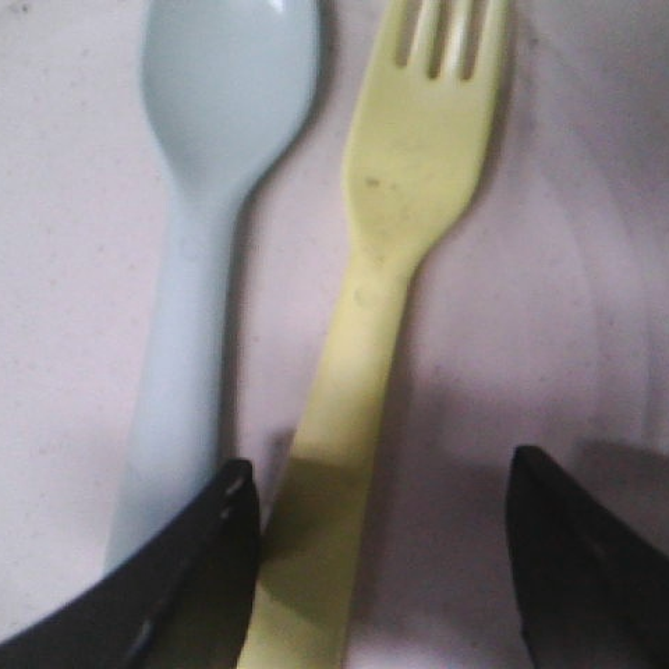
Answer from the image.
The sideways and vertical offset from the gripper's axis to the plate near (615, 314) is 4 centimeters right and 3 centimeters up.
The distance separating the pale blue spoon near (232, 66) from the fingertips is 8 centimeters.
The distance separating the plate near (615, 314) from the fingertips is 5 centimeters.
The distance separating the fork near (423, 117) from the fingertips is 7 centimeters.
